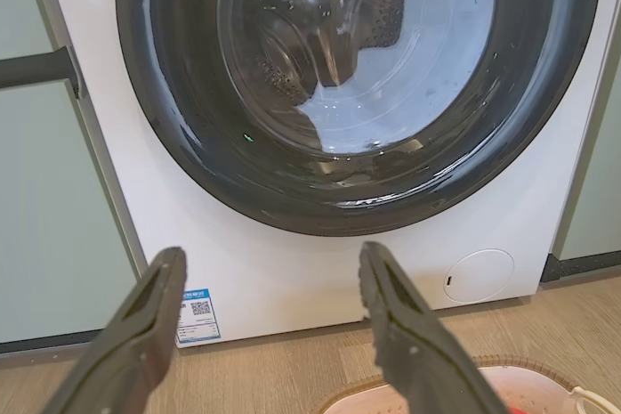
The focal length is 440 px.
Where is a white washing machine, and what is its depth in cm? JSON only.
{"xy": [340, 44], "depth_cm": 48.8}
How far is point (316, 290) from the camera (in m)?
0.656
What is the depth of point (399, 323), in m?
0.078
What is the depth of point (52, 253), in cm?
58.4
